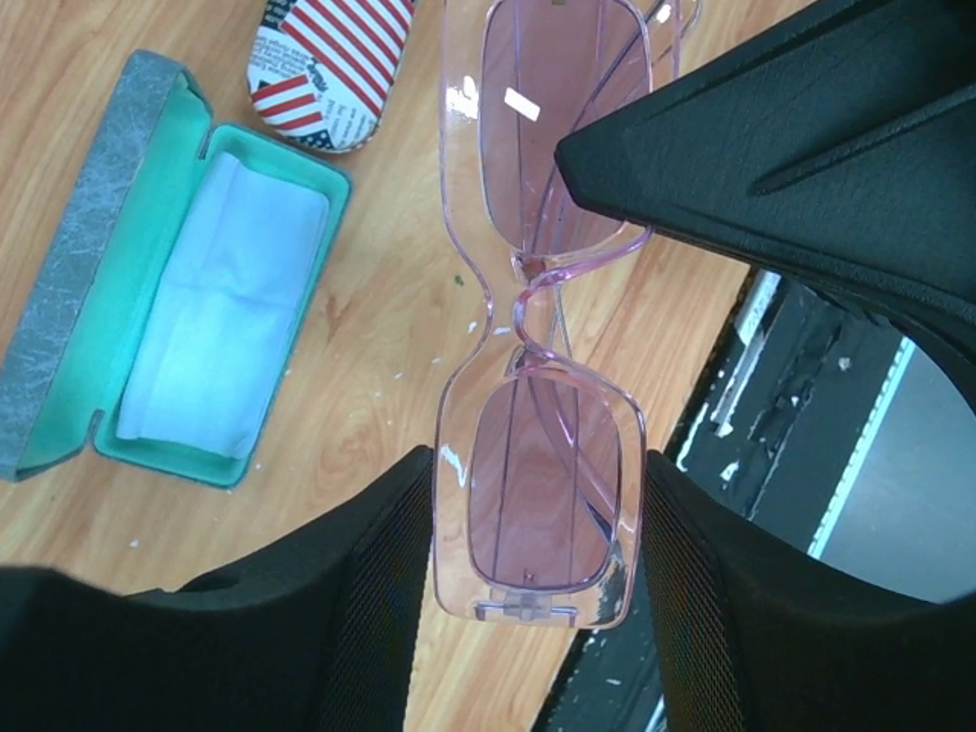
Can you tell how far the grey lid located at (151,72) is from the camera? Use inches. 8.9 inches
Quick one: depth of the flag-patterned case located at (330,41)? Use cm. 28.7 centimetres
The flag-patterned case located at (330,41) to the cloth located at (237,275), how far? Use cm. 11.4 centimetres
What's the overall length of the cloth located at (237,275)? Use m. 0.134 metres
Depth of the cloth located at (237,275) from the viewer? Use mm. 311 millimetres
